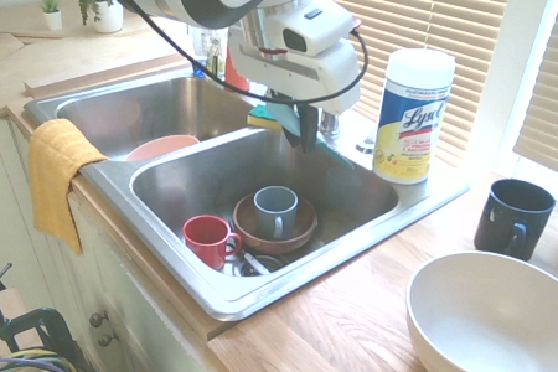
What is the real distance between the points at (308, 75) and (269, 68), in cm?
7.0
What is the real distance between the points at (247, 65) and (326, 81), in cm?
15.2
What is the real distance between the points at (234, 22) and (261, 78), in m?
0.176
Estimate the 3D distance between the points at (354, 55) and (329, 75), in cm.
3.8
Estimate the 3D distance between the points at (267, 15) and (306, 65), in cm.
7.0
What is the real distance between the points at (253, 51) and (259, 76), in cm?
3.3
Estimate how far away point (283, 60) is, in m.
0.577
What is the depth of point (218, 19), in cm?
44.5
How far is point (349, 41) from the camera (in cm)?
52.2
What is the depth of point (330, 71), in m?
0.513
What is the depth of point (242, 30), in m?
0.601
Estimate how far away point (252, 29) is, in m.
0.537
